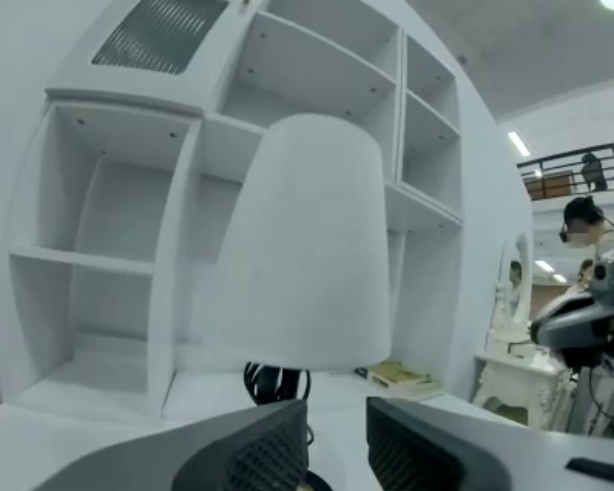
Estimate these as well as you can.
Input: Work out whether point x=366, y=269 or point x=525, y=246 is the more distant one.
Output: Point x=525, y=246
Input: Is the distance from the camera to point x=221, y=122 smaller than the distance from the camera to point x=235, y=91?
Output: Yes
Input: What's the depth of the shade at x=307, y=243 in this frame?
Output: 13.4 cm
